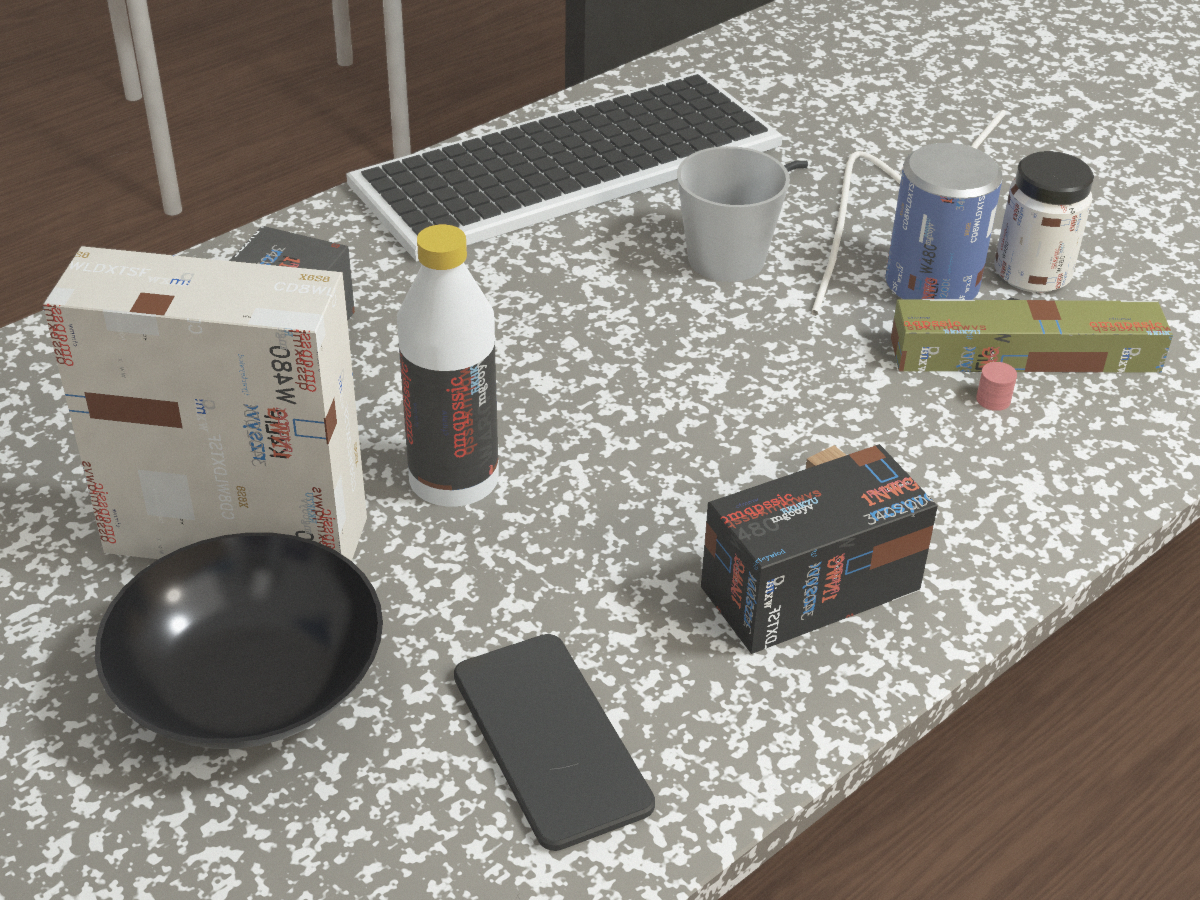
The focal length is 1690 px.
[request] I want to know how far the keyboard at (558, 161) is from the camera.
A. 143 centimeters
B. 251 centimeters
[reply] A
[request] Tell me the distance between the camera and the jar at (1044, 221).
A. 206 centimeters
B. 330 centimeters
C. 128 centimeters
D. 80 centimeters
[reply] C
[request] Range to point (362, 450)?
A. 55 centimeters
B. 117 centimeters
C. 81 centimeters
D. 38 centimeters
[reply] B
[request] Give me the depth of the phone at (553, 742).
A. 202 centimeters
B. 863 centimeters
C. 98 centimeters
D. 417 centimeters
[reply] C
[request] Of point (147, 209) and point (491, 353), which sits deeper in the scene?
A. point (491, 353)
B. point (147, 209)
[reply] B
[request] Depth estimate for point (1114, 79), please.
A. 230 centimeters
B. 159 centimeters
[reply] B
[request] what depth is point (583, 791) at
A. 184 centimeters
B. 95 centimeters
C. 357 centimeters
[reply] B
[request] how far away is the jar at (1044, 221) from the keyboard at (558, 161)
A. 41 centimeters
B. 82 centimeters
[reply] A
